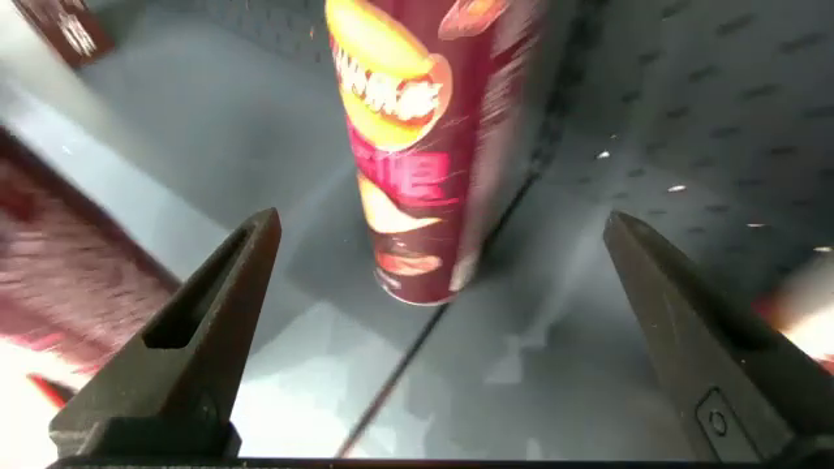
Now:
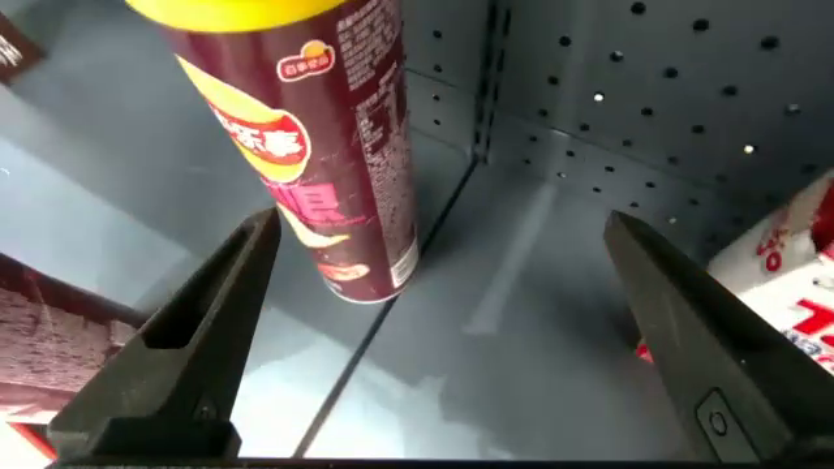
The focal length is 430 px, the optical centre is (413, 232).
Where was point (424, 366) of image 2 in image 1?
[479, 373]
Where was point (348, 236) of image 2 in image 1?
[438, 219]
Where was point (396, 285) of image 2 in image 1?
[453, 289]
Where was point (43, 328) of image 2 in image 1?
[120, 286]
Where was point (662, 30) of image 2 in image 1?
[756, 50]
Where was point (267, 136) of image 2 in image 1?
[408, 87]
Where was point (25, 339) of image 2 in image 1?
[106, 290]
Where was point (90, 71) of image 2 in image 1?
[155, 64]
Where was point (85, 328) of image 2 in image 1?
[153, 292]
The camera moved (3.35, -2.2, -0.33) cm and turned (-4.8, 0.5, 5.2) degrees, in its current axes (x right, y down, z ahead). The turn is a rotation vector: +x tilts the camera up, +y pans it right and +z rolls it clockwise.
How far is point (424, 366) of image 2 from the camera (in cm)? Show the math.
Match in image 1: (479, 373)
Lens distortion: small
With the camera's turn undone = (479, 373) rotated by (4.8, -0.5, -5.2) degrees = (484, 328)
Shift in x = 484 - 424 = 60 px
Pixels from centre = 484 - 413 = 71 px
Depth = (focal length × move right - pixels from centre × move ahead) / shift = (430 × 3.35 - 71 × (-0.33)) / 60 = (1440.5 - (-23.43)) / 60 = 1463.93 / 60 = 24.4 cm
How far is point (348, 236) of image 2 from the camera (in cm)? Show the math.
Match in image 1: (438, 219)
Lens distortion: small
With the camera's turn undone = (438, 219) rotated by (4.8, -0.5, -5.2) degrees = (431, 181)
Shift in x = 431 - 348 = 83 px
Pixels from centre = 431 - 413 = 18 px
Depth = (focal length × move right - pixels from centre × move ahead) / shift = (430 × 3.35 - 18 × (-0.33)) / 83 = (1440.5 - (-5.94)) / 83 = 1446.44 / 83 = 17.4 cm
